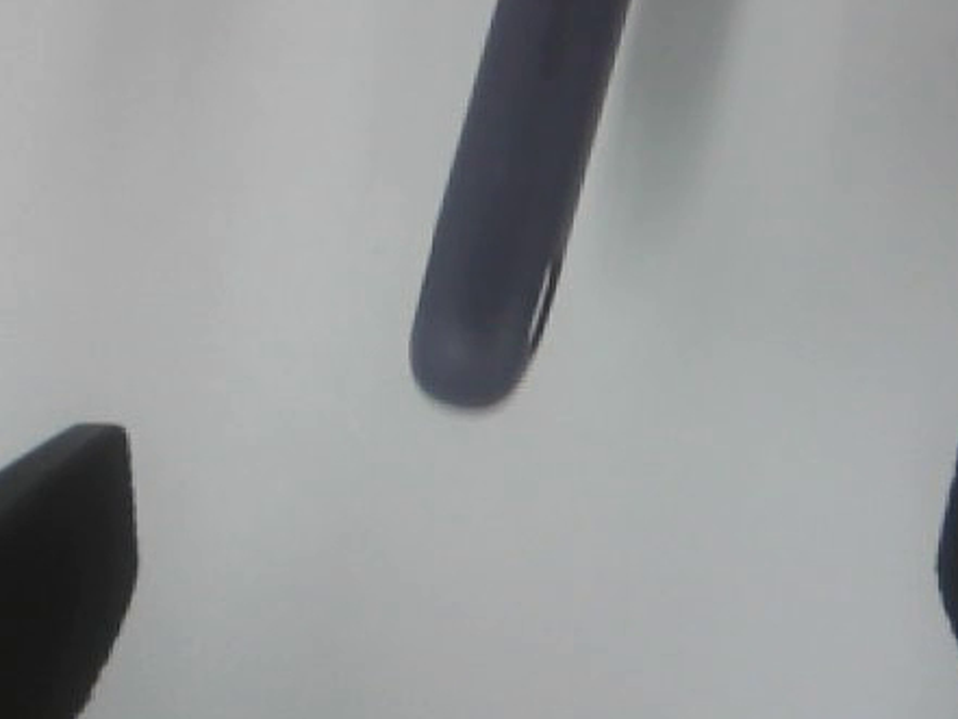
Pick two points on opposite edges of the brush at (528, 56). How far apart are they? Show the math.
Actual span ~ 2.7 cm
Edges: (485, 45), (609, 79)
Span in the image = sqrt((609 - 485)**2 + (79 - 45)**2) = 129 px
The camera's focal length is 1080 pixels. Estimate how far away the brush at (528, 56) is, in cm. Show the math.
Distance from the camera = focal length * actual span / span in the image = 1080 * 2.7 / 129 = 22.6 cm
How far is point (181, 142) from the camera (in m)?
0.358
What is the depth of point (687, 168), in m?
0.349
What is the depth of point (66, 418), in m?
0.364
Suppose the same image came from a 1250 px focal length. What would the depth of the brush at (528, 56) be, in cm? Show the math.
Distance from the camera = focal length * actual span / span in the image = 1250 * 2.7 / 129 = 26.2 cm
